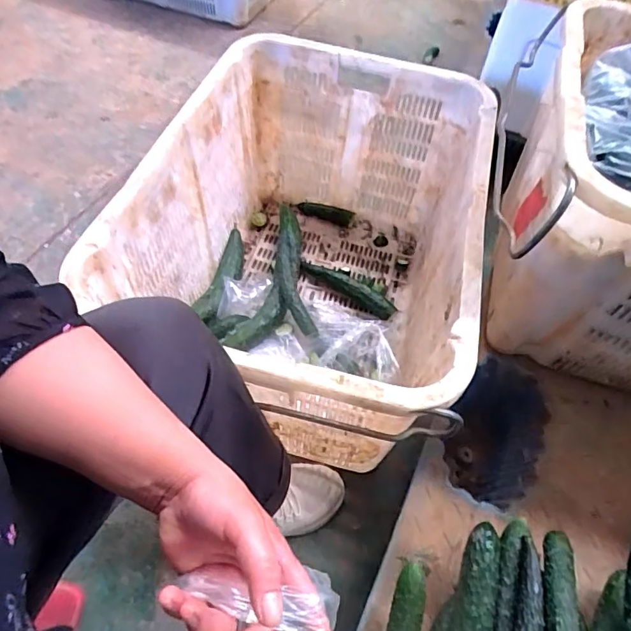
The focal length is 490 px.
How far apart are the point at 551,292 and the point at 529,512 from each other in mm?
293

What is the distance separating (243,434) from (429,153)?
0.736 meters

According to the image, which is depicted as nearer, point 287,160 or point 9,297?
point 9,297

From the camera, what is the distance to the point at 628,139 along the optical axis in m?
0.568

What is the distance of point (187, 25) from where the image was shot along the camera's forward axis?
1.414 m

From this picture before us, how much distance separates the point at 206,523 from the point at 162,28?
156.0cm

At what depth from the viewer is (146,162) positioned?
63.3 cm

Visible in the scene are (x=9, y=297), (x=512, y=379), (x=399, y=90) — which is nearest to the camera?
(x=9, y=297)

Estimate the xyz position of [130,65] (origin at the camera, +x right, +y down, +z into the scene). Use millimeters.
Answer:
(-523, -705, 1376)

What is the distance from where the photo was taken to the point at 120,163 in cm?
116.8

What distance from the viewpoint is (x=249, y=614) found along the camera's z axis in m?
0.312

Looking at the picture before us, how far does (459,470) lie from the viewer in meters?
0.815

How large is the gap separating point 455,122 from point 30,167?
929 millimetres

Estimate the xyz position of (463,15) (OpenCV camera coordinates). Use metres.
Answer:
(0.538, -1.093, 1.777)

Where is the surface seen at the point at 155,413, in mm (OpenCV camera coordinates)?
(-113, 69, 344)

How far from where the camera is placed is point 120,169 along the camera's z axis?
1.139 m

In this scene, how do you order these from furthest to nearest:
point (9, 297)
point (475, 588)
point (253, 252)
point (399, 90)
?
point (253, 252)
point (399, 90)
point (475, 588)
point (9, 297)

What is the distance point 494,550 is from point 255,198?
0.822 m

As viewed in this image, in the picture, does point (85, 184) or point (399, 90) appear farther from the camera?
point (85, 184)

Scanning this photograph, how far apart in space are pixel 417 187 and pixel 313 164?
0.755ft

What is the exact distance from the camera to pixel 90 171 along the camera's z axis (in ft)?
3.697

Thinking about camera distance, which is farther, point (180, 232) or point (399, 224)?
point (399, 224)

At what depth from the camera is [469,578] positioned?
20.22 inches
